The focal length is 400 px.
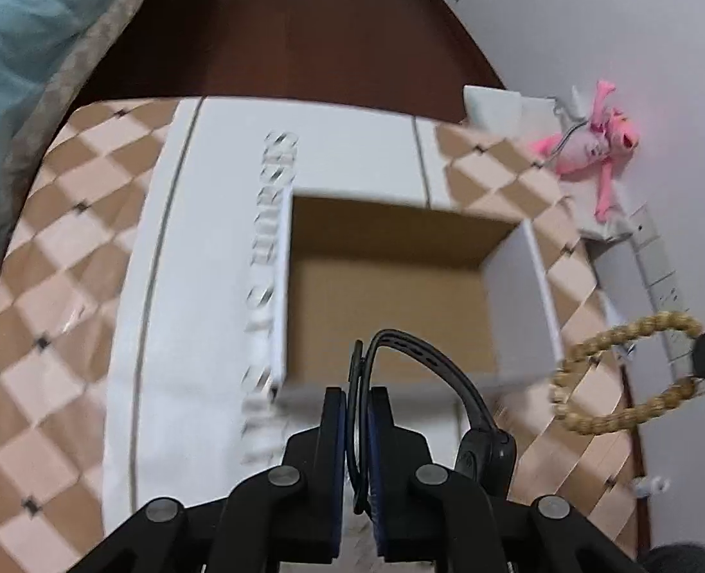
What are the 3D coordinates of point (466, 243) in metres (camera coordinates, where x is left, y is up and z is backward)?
(-0.091, 0.034, -0.305)

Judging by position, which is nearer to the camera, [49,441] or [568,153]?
[49,441]

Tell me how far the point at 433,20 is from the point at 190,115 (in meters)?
1.655

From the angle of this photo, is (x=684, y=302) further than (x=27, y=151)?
Yes

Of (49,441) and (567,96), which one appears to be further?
(567,96)

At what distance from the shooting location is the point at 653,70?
603 millimetres

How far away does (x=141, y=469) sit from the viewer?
208 millimetres

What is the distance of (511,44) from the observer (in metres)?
1.105

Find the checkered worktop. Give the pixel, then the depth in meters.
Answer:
(47, 309), 0.233 meters

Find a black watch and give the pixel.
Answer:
[484, 447]

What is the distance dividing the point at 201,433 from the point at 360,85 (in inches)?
45.72

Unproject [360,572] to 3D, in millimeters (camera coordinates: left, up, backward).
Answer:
(-5, -188, -211)

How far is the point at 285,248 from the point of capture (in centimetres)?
21.9

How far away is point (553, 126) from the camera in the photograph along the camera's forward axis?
88.9 centimetres

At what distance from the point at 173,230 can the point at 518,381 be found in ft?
0.896

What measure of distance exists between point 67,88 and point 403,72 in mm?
1121

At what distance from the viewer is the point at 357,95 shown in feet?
3.615

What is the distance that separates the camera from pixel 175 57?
1027mm

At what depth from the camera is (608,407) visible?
306 millimetres
